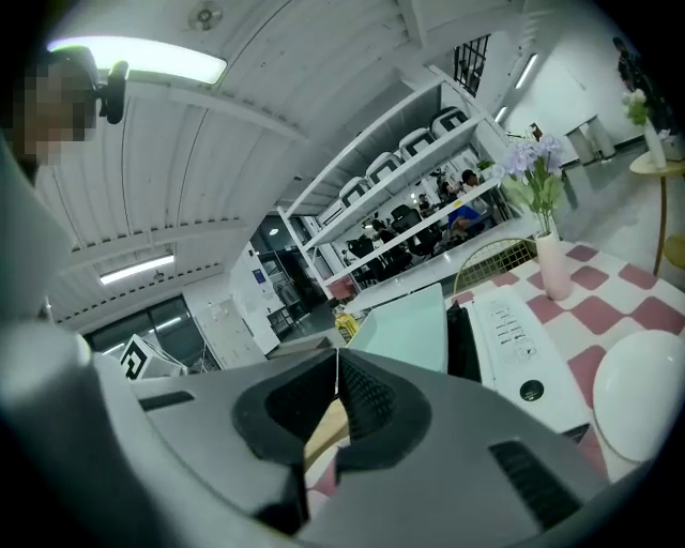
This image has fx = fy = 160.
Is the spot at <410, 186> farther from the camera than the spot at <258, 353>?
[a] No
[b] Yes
[a]
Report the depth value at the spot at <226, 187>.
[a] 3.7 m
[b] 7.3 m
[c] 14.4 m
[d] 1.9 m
[d]
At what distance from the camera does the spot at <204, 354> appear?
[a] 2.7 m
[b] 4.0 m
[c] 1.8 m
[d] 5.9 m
[a]
